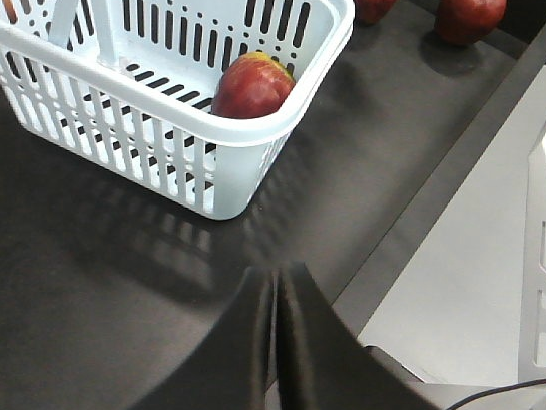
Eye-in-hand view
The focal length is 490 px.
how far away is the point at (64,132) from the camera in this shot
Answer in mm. Approx. 402 millimetres.
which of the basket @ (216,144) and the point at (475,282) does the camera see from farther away The point at (475,282).
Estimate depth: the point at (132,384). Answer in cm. Approx. 35.4 centimetres.
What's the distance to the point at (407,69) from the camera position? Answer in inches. Approx. 22.9 inches.
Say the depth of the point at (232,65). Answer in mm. Approx. 411 millimetres.
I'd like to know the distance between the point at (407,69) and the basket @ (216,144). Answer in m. Approx. 0.356 metres.
